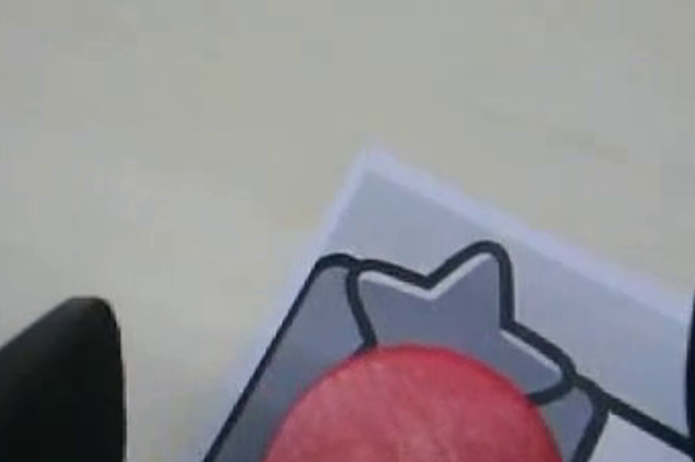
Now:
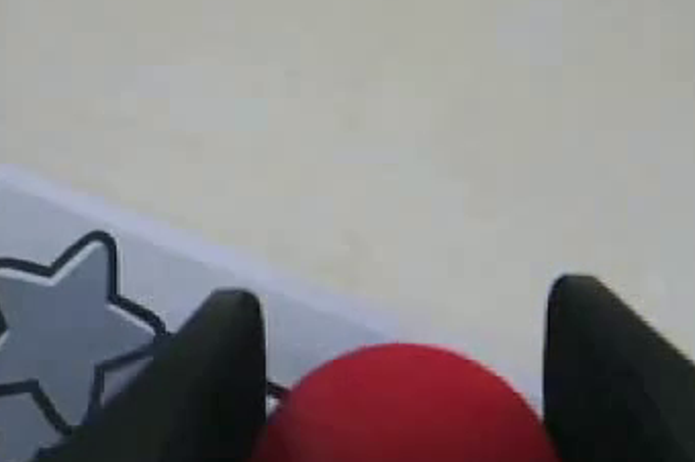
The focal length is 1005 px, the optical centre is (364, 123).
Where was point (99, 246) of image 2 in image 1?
[488, 259]
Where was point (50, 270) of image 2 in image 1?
[428, 281]
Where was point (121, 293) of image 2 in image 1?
[517, 319]
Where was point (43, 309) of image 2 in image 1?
[421, 327]
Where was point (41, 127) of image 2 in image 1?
[413, 112]
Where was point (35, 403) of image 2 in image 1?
hidden
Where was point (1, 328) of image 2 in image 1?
[369, 342]
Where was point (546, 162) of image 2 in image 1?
out of view
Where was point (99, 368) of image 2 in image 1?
hidden
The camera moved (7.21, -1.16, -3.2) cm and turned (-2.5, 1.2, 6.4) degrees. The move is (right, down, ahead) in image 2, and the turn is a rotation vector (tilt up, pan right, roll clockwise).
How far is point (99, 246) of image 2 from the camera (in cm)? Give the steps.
In image 1: (488, 259)
Lens distortion: small
Without the rotation = (488, 259) rotated by (2.5, -1.2, -6.4) degrees = (478, 201)
Parallax in x = 478 − 99 = 379 px
Pixels from centre = 478 − 364 = 114 px
Depth = (focal length × move right − pixels from centre × move ahead) / parallax = (1005 × 7.21 − 114 × (-3.2)) / 379 = (7246.05 − (-364.8)) / 379 = 7610.85 / 379 = 20.1 cm
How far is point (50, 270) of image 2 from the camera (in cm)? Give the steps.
In image 1: (428, 281)
Lens distortion: small
Without the rotation = (428, 281) rotated by (2.5, -1.2, -6.4) degrees = (421, 229)
Parallax in x = 421 − 50 = 371 px
Pixels from centre = 421 − 364 = 57 px
Depth = (focal length × move right − pixels from centre × move ahead) / parallax = (1005 × 7.21 − 57 × (-3.2)) / 371 = (7246.05 − (-182.4)) / 371 = 7428.45 / 371 = 20.0 cm
